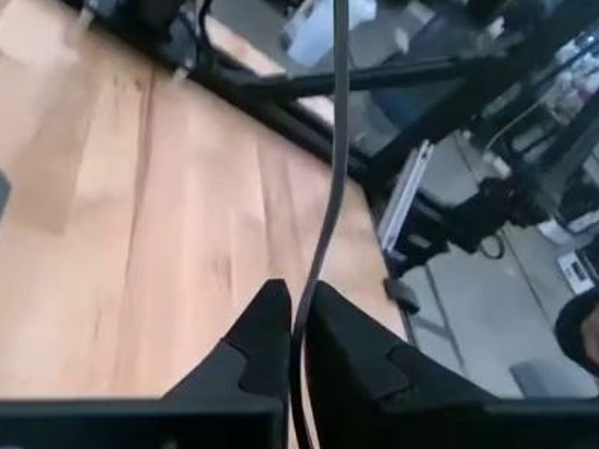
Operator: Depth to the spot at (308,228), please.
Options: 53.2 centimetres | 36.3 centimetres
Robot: 53.2 centimetres
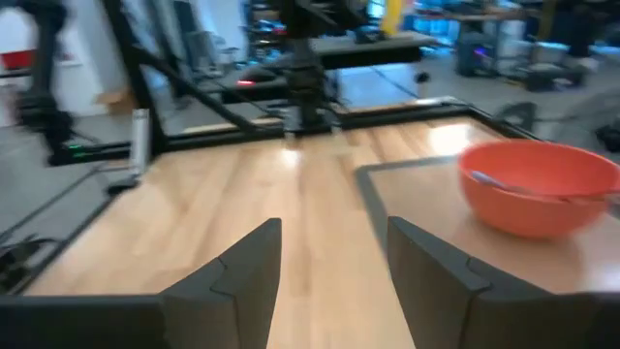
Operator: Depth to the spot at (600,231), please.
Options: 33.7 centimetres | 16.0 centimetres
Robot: 33.7 centimetres
